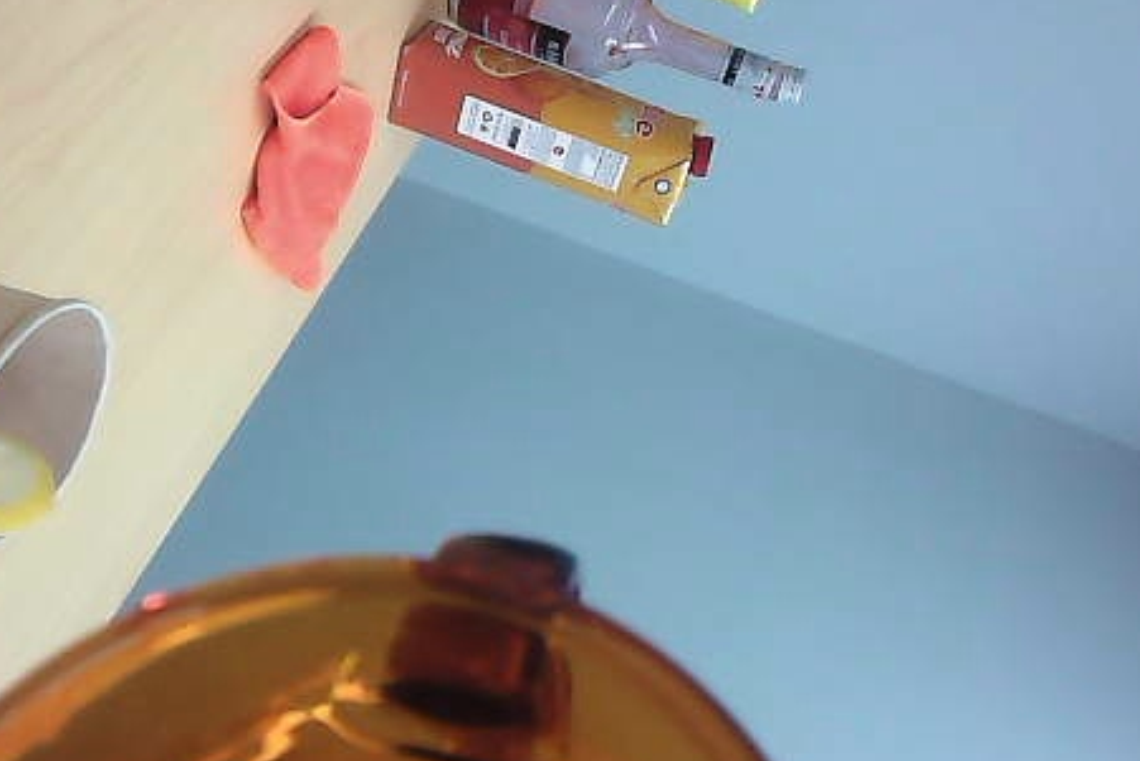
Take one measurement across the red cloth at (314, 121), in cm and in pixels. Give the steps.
True span ≈ 16.1 cm
Endpoints: (292, 279), (328, 29)
Apparent span = √((328 − 292)² + (279 − 29)²) = 253 px
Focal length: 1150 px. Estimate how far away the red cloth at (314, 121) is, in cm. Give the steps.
Depth = focal length × true span / apparent span = 1150 × 16.1 / 253 = 73.2 cm
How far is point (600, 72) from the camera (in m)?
0.945
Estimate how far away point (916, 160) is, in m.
2.186
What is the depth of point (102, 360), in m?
0.359
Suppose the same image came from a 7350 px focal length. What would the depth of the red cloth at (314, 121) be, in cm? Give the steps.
Depth = focal length × true span / apparent span = 7350 × 16.1 / 253 = 467.7 cm
